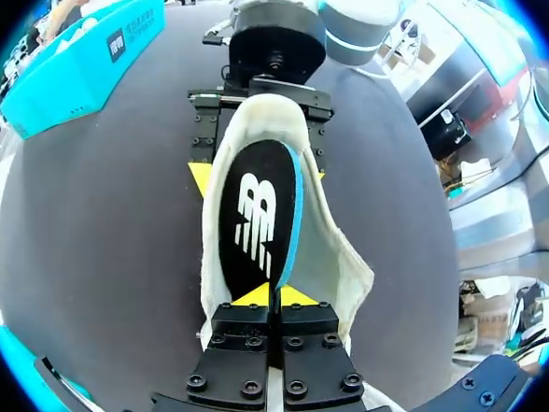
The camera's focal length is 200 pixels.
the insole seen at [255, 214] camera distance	114mm
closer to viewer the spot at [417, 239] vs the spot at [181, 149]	The spot at [181, 149]
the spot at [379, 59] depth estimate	1404mm
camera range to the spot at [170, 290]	157mm
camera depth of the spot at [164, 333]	140mm
